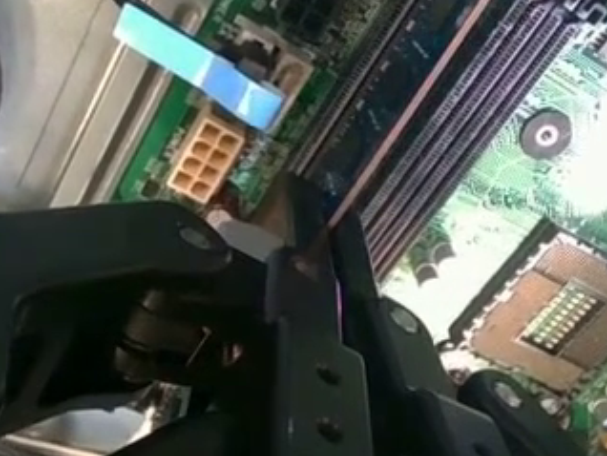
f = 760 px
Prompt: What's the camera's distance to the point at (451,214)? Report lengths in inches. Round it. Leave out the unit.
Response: 7

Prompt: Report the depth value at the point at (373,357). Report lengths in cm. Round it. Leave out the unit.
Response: 11

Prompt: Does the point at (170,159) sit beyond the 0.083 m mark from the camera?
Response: yes

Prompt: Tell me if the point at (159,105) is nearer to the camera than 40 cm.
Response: yes

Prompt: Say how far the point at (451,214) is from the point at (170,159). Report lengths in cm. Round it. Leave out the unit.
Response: 7

